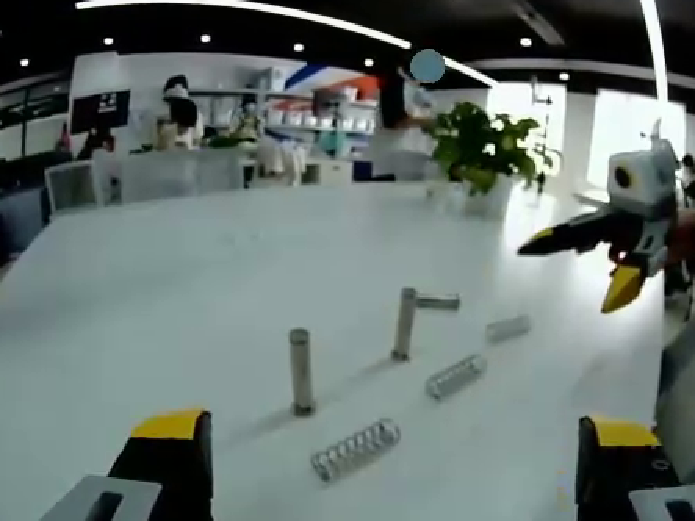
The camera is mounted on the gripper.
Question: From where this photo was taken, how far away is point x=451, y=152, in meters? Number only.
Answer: 0.870

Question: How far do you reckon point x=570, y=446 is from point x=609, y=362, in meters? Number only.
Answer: 0.131

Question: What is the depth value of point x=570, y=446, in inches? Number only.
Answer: 5.9

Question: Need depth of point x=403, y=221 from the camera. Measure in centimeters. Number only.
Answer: 74.3

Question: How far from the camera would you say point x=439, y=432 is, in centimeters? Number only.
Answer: 17.8

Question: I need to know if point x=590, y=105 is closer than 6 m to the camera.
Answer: yes

